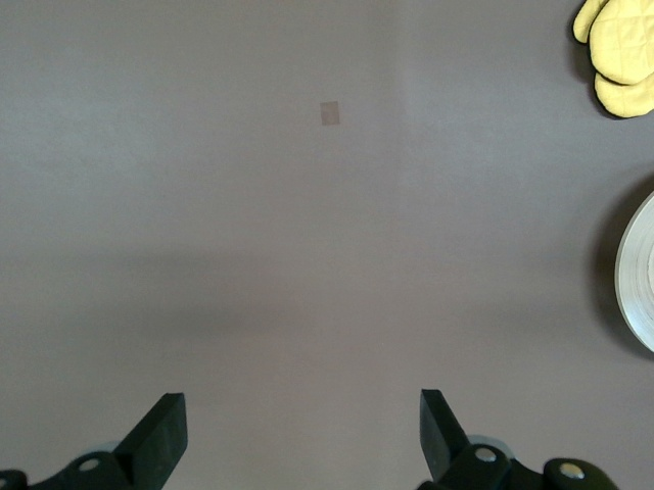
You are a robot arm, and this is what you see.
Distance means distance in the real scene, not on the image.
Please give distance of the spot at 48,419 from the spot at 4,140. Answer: ~41.0 cm
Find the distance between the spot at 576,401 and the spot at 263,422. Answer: ~47.5 cm
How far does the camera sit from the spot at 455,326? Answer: ~57.3 cm
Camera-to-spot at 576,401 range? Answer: ~59.3 cm
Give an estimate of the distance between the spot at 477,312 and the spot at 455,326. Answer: ~3.7 cm
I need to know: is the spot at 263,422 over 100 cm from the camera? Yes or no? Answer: no
